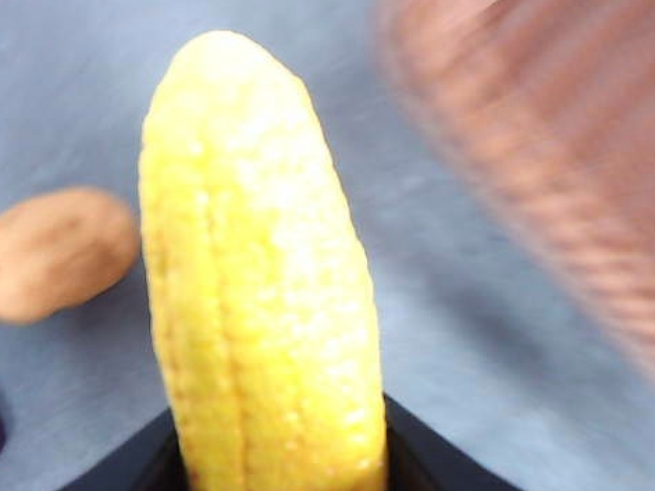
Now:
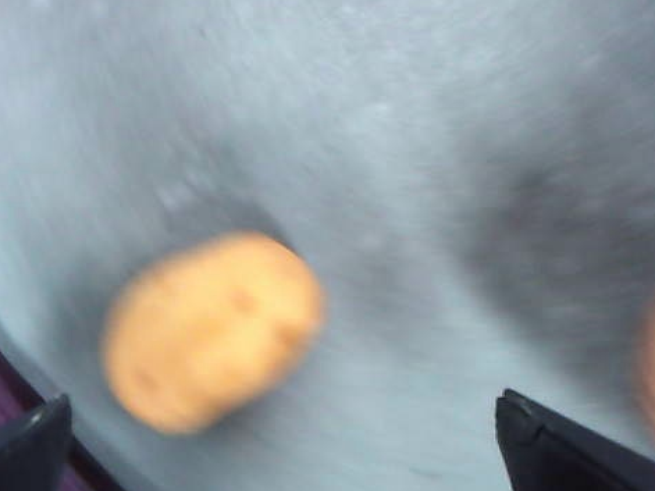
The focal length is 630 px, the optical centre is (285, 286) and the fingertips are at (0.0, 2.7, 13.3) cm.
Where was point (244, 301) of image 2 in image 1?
[76, 222]
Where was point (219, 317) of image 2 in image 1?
[55, 229]
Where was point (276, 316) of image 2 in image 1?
[97, 234]
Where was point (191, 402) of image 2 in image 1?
[26, 290]
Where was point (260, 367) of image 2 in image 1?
[82, 270]
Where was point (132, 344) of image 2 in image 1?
out of view
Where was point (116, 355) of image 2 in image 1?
out of view
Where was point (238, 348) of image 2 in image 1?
[66, 252]
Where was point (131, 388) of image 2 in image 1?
out of view
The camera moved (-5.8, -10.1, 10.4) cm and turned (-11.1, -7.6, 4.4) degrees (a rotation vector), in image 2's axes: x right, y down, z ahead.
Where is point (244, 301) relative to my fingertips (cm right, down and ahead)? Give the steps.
Same point in image 1: (76, 222)
Lens distortion: small
Corrected for the turn = (76, 222) rotated by (11.1, 7.6, -4.4) degrees = (151, 113)
Parallax in y = 113 - 301 = -188 px
Pixels from centre = 113 - 286 = -173 px
Depth = (focal length * move down - pixels from centre * move ahead) / parallax = (630 * (-10.1) - (-173) * 10.4) / (-188) = (-6363 - (-1799.2)) / (-188) = -4563.8 / (-188) = 24.3 cm
Right of the camera = (x - centre x) * depth / focal length = (244 - 285) * 24.3 / 630 = -1.6 cm
Down from the camera = (y - centre y) * depth / focal length = (301 - 286) * 24.3 / 630 = 0.6 cm
Offset = (right, down, depth) - fingertips = (-1.6, 0.6, 24.3) - (0.0, 2.7, 13.3) = (-1.6, -2.1, 11.0) cm
Would closing now pinch that exact spot? no
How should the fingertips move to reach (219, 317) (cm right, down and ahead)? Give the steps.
Same point in image 1: (55, 229)
Lens distortion: small
Corrected for the turn = (55, 229) rotated by (11.1, 7.6, -4.4) degrees = (132, 122)
Parallax in y = 122 - 317 = -195 px
Pixels from centre = 122 - 286 = -164 px
Depth = (focal length * move down - pixels from centre * move ahead) / parallax = (630 * (-10.1) - (-164) * 10.4) / (-195) = (-6363 - (-1705.6)) / (-195) = -4657.4 / (-195) = 23.9 cm
Right of the camera = (x - centre x) * depth / focal length = (219 - 285) * 23.9 / 630 = -2.5 cm
Down from the camera = (y - centre y) * depth / focal length = (317 - 286) * 23.9 / 630 = 1.2 cm
Offset = (right, down, depth) - fingertips = (-2.5, 1.2, 23.9) - (0.0, 2.7, 13.3) = (-2.5, -1.5, 10.6) cm
Would closing now pinch that exact spot? no
